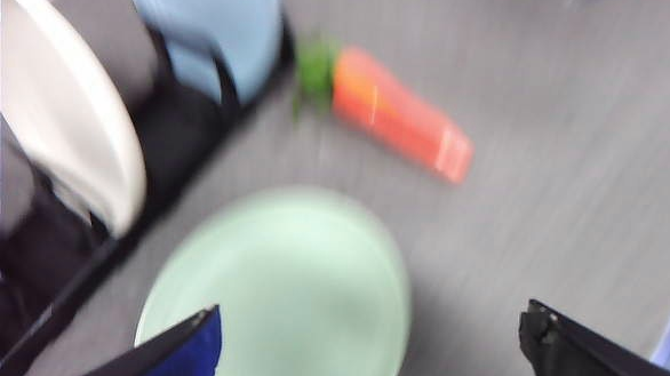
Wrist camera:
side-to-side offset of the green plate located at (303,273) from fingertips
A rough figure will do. left by 6 centimetres
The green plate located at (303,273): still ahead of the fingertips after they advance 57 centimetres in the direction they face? no
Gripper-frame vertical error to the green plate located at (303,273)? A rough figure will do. down by 12 centimetres
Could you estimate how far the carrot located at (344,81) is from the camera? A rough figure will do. 45 centimetres
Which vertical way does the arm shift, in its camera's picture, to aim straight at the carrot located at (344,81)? up
